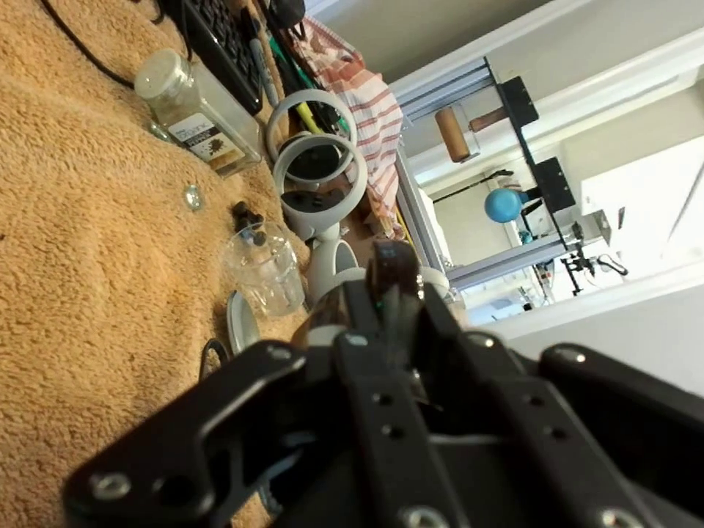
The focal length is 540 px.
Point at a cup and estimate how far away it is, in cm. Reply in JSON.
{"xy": [259, 250], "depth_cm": 40.5}
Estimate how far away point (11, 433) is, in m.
0.21
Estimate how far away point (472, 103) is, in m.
1.21
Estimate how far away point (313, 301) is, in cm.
49.7
